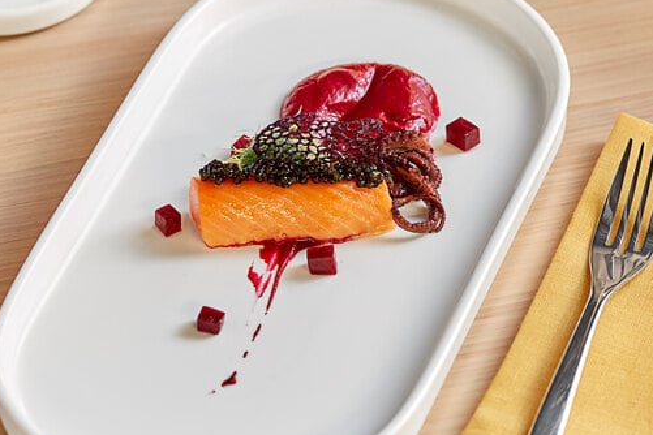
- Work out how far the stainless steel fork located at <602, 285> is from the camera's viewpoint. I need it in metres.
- 0.776 meters.
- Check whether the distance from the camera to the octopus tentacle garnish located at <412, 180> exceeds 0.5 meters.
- Yes.
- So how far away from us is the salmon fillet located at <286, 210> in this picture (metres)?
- 0.791 meters.
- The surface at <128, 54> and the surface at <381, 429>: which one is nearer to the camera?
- The surface at <381, 429>.
